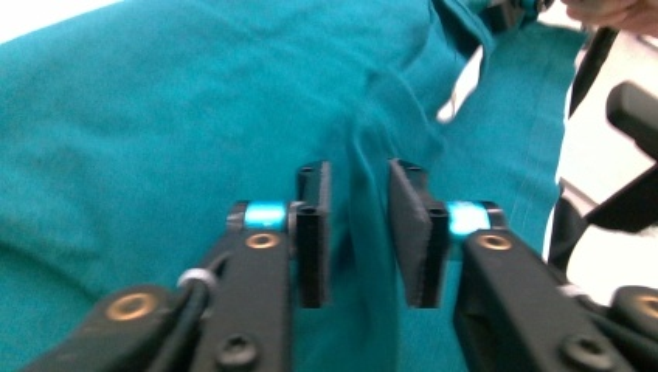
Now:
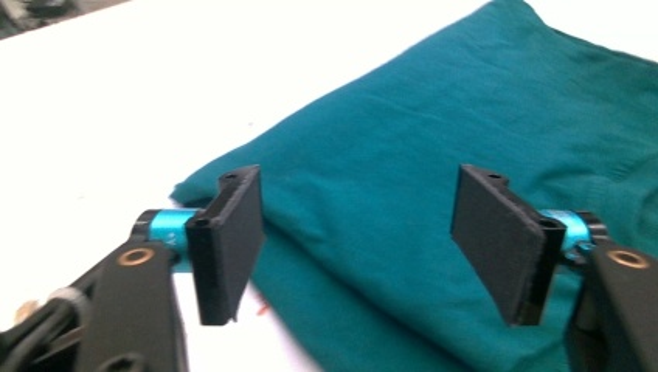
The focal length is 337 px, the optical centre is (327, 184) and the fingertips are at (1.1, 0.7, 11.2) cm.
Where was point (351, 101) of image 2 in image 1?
[162, 6]
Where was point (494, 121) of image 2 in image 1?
[367, 57]
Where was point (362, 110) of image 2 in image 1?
[180, 24]
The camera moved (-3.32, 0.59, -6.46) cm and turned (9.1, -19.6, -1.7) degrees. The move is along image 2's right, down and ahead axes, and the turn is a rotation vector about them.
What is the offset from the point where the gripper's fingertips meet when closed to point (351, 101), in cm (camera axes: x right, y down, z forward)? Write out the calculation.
Same point in image 1: (162, 6)
Lens distortion: small
With the camera's turn undone = (162, 6) rotated by (-9.1, 19.6, 1.7) degrees = (298, 80)
Disparity in x = 298 - 351 = -53 px
Pixels from centre = 298 - 327 = -29 px
Depth = (focal length · move right - pixels from centre · move ahead) / disparity = (337 · (-3.32) - (-29) · (-6.46)) / (-53) = (-1118.84 - 187.34) / (-53) = -1306.18 / (-53) = 24.6 cm
Right of the camera = (x - centre x) · depth / focal length = (351 - 327) · 24.6 / 337 = 1.8 cm
Down from the camera = (y - centre y) · depth / focal length = (101 - 184) · 24.6 / 337 = -6.1 cm
Offset = (right, down, depth) - fingertips = (1.8, -6.1, 24.6) - (1.1, 0.7, 11.2) = (0.7, -6.8, 13.4) cm
Would the fingertips close on that exact spot? no
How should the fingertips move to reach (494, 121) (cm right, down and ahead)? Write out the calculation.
Same point in image 1: (367, 57)
Lens distortion: small
With the camera's turn undone = (367, 57) rotated by (-9.1, 19.6, 1.7) degrees = (492, 109)
Disparity in y = 109 - 121 = -12 px
Pixels from centre = 109 - 184 = -75 px
Depth = (focal length · move down - pixels from centre · move ahead) / disparity = (337 · 0.59 - (-75) · (-6.46)) / (-12) = (198.83 - 484.5) / (-12) = -285.67 / (-12) = 23.8 cm
Right of the camera = (x - centre x) · depth / focal length = (494 - 327) · 23.8 / 337 = 11.8 cm
Down from the camera = (y - centre y) · depth / focal length = (121 - 184) · 23.8 / 337 = -4.4 cm
Offset = (right, down, depth) - fingertips = (11.8, -4.4, 23.8) - (1.1, 0.7, 11.2) = (10.7, -5.1, 12.6) cm
Would the fingertips close on that exact spot? no
